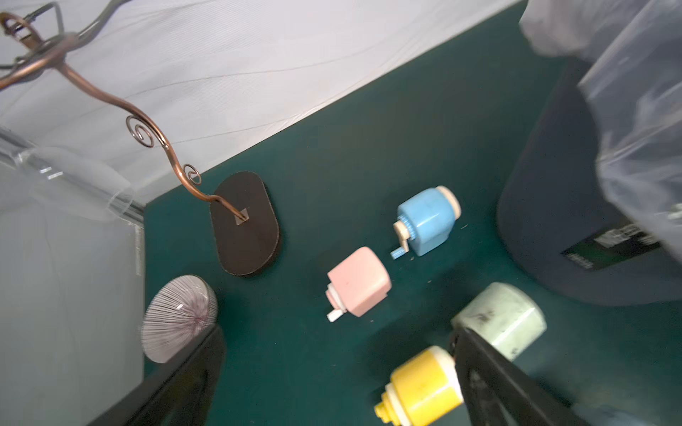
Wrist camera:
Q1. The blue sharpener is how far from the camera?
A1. Looking through the camera, the blue sharpener is about 302 mm away.

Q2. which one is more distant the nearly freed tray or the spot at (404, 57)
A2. No nearly freed tray in view, so I can't say.

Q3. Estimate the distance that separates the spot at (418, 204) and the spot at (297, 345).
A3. A string stretched from the spot at (418, 204) to the spot at (297, 345) would measure 254 mm.

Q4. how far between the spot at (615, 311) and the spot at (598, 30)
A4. distance from the spot at (615, 311) to the spot at (598, 30) is roughly 314 mm

